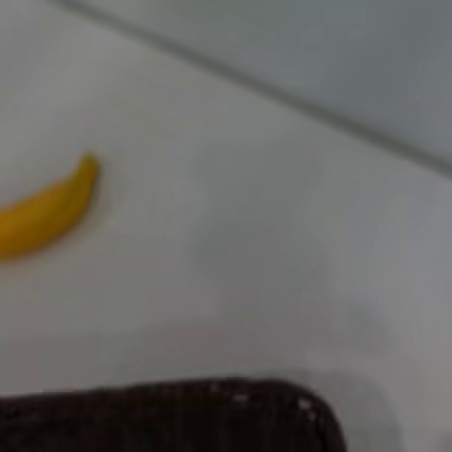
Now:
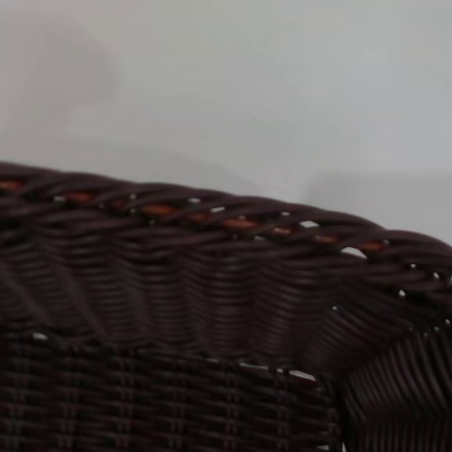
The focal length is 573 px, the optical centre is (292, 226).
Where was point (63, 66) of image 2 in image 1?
[187, 213]
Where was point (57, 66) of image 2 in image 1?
[184, 213]
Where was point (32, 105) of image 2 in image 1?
[165, 235]
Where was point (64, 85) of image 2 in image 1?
[185, 225]
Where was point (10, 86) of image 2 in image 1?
[155, 222]
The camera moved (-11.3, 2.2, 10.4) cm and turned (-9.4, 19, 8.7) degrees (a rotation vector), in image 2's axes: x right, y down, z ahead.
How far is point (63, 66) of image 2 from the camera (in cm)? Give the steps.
In image 1: (187, 213)
Lens distortion: small
Without the rotation = (187, 213) rotated by (9.4, -19, -8.7) degrees = (-43, 144)
Parallax in x = -43 − 63 = -106 px
Pixels from centre = -43 − 292 = -335 px
Depth = (focal length × move right − pixels from centre × move ahead) / parallax = (573 × (-11.3) − (-335) × 10.4) / (-106) = (-6474.9 − (-3484)) / (-106) = -2990.9 / (-106) = 28.2 cm
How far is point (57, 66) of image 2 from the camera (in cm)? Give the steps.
In image 1: (184, 213)
Lens distortion: small
Without the rotation = (184, 213) rotated by (9.4, -19, -8.7) degrees = (-47, 144)
Parallax in x = -47 − 57 = -104 px
Pixels from centre = -47 − 292 = -339 px
Depth = (focal length × move right − pixels from centre × move ahead) / parallax = (573 × (-11.3) − (-339) × 10.4) / (-104) = (-6474.9 − (-3525.6)) / (-104) = -2949.3 / (-104) = 28.4 cm
